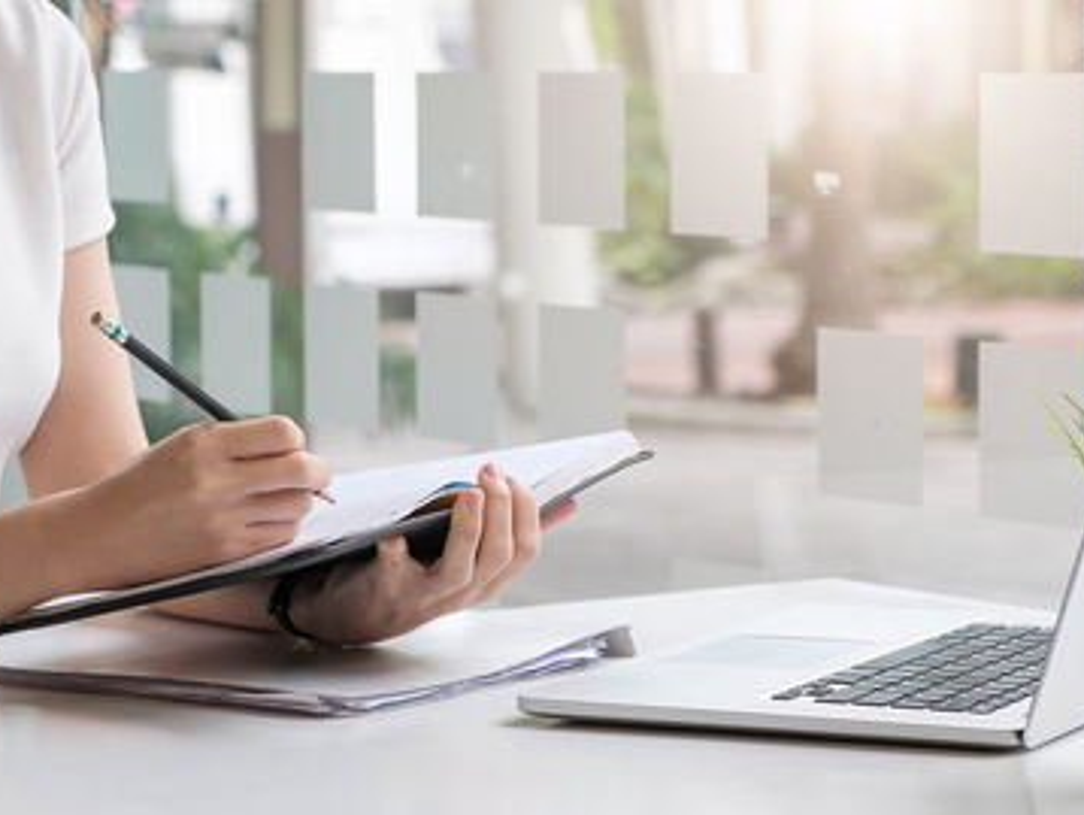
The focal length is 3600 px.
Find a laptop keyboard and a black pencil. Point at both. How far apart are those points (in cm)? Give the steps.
Laptop keyboard: at (943, 674), depth ~ 167.1 cm
Black pencil: at (168, 374), depth ~ 170.9 cm
Gap in the image plane ~ 38.9 cm
Depth gap = 170.9 - 167.1 = 3.8 cm
Total distance = sqrt(gap in the image plane**2 + depth gap**2) = sqrt(38.9**2 + 3.8**2) = 39.1 cm
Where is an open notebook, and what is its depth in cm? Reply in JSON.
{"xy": [370, 516], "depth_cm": 170.4}
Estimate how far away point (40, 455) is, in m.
2.154
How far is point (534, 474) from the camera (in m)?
1.783
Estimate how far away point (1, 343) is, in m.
2.086
